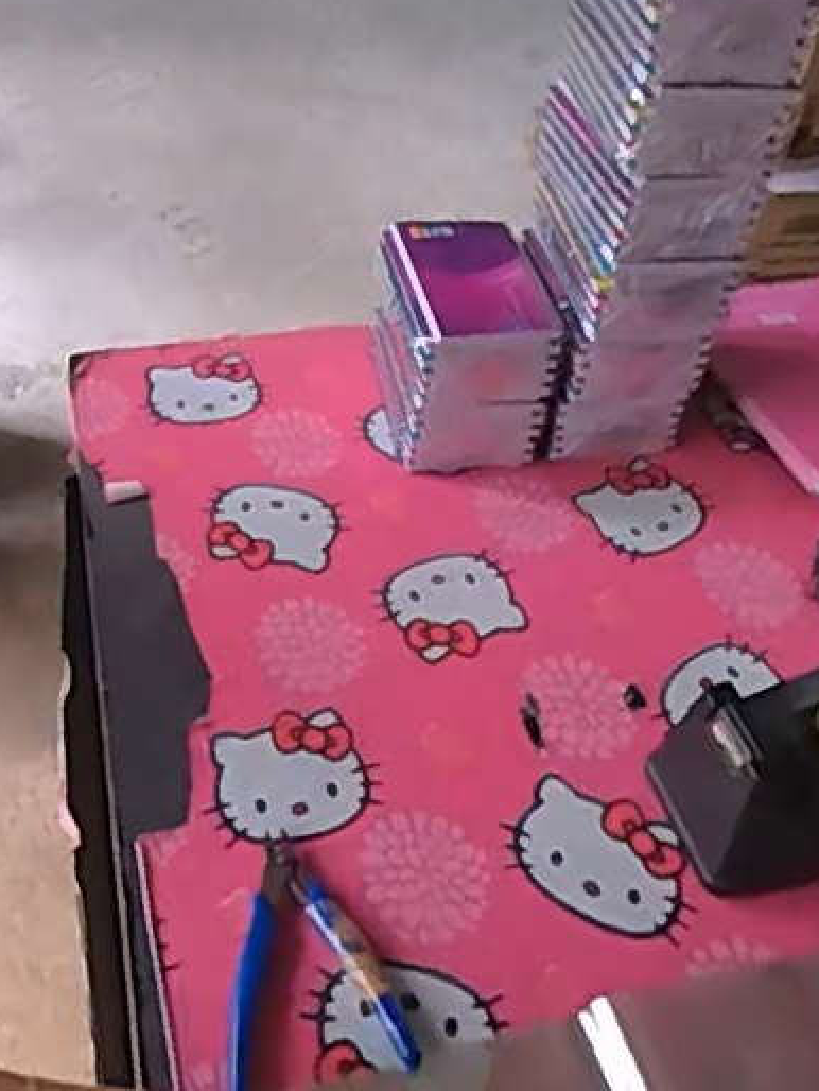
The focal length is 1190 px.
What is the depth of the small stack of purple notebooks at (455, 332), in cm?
82.1
